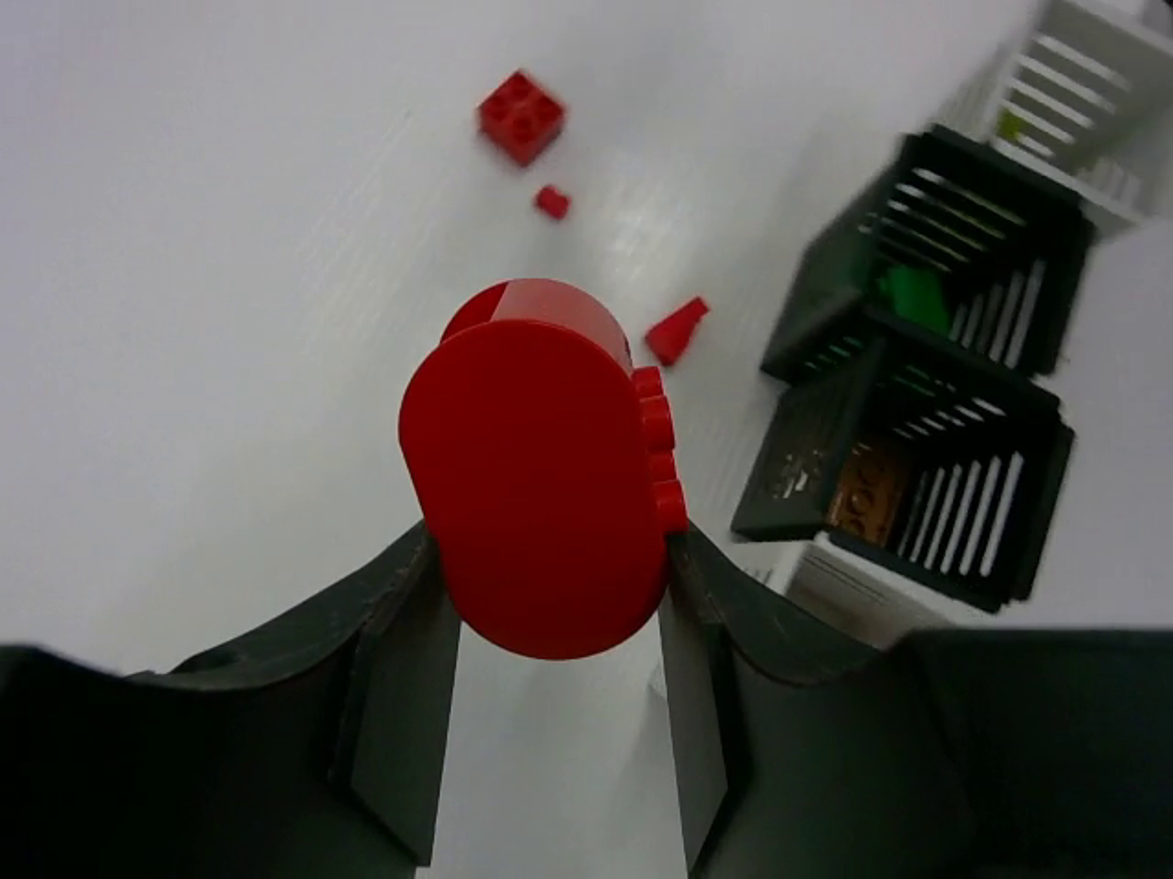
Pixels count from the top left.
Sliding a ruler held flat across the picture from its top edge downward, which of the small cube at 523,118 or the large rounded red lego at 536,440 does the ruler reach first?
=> The small cube
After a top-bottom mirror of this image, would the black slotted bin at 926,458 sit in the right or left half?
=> Right
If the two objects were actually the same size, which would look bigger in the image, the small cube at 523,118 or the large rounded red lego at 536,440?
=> The large rounded red lego
